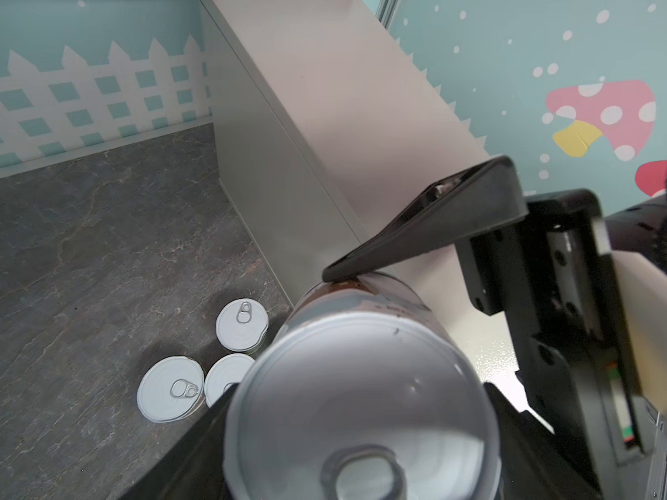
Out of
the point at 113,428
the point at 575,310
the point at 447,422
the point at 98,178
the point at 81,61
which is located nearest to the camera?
the point at 447,422

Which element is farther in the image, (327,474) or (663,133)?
(663,133)

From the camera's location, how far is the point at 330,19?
1.106 ft

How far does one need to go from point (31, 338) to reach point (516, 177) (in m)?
0.609

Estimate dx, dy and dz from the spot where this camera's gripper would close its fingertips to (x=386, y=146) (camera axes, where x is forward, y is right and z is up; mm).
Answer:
(179, 45, 145)

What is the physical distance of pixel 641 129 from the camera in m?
0.461

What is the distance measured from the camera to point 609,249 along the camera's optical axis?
0.088 meters

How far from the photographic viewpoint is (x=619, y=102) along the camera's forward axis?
18.49 inches

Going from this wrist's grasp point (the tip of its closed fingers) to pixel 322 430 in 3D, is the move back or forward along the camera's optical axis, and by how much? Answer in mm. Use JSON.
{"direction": "back", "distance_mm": 19}

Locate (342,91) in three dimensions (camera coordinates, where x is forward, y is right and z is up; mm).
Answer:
(291, 11, 157)

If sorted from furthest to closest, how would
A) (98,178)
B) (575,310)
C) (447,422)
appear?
(98,178) > (575,310) > (447,422)

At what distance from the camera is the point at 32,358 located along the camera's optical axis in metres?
0.432

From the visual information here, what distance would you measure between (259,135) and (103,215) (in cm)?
37.3

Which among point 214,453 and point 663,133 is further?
point 663,133

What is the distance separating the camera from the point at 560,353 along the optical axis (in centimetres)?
9.6

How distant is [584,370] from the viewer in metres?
0.091

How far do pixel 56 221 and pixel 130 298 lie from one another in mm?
173

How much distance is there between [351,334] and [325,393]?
0.053 feet

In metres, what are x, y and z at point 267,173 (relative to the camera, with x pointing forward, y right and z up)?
(0.361, -0.080, 0.091)

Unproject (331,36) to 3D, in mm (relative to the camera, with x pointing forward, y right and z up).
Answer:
(324, -1, 235)

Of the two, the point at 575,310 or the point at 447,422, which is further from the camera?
the point at 575,310

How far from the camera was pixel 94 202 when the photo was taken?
532 millimetres

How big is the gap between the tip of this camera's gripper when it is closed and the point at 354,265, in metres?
0.044

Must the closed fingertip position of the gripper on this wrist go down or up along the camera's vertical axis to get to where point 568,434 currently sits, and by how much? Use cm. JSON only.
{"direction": "down", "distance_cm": 2.1}

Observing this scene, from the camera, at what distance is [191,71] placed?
595mm

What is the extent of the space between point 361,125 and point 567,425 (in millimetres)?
260

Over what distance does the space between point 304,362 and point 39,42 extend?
2.073 feet
